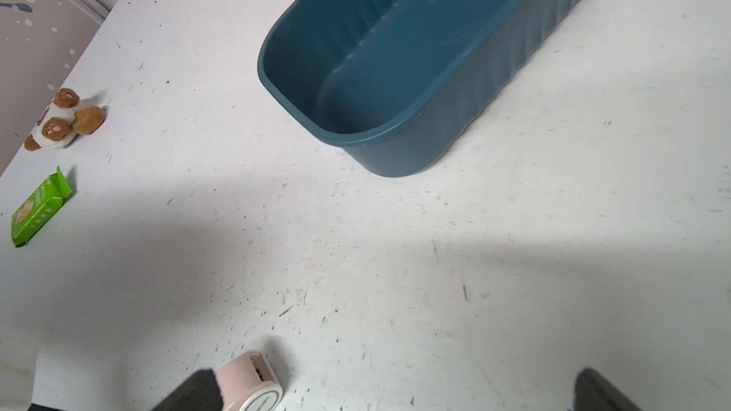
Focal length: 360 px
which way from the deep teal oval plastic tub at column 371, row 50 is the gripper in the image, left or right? right
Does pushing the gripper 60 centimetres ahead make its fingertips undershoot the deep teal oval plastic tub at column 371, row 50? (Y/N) N
